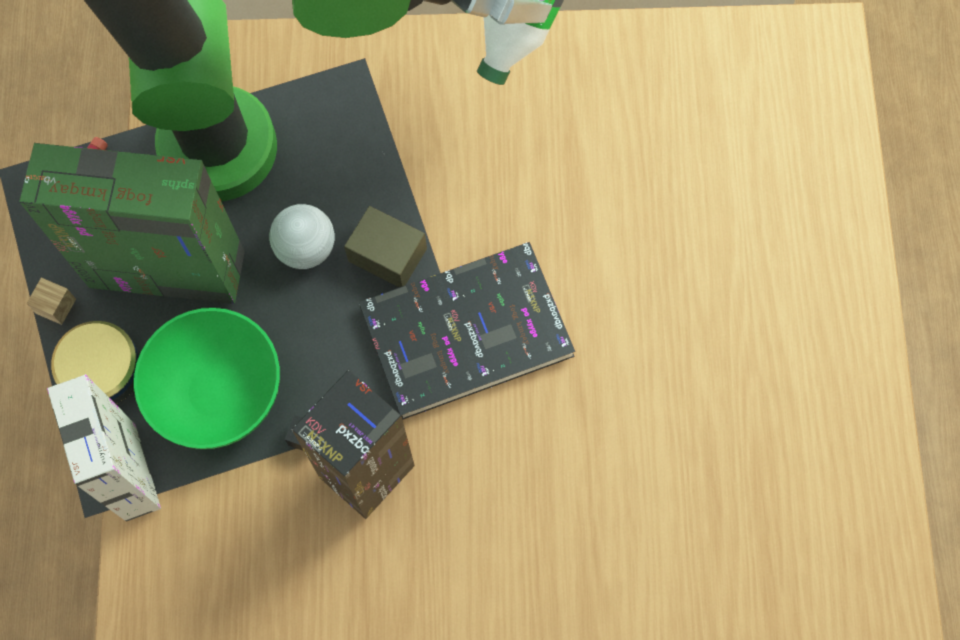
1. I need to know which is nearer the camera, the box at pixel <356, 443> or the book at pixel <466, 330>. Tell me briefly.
The box is closer to the camera.
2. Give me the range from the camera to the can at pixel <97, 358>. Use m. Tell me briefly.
Approximately 1.41 m.
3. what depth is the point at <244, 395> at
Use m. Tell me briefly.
Estimated at 1.43 m.
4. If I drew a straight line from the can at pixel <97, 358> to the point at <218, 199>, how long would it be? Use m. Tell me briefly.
~0.21 m
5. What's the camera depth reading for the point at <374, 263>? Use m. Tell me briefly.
About 1.44 m from the camera.
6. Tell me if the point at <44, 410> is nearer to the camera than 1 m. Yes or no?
no
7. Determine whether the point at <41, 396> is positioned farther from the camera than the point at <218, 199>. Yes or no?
yes
